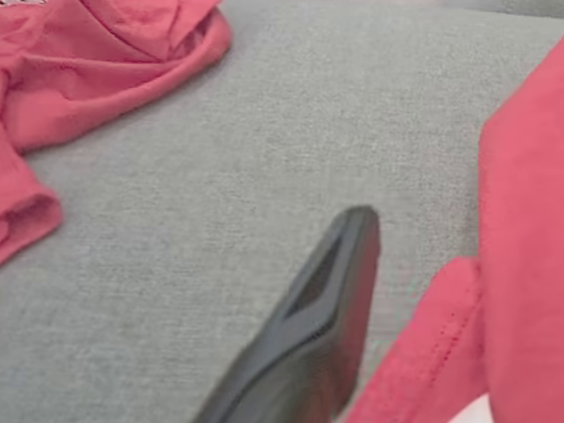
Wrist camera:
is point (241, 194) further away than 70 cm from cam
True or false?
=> false
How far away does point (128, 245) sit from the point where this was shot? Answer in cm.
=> 27.7
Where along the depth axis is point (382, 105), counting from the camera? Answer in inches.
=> 13.3
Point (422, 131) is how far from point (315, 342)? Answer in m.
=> 0.251
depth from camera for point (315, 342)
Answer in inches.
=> 3.2
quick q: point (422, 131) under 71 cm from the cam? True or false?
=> true
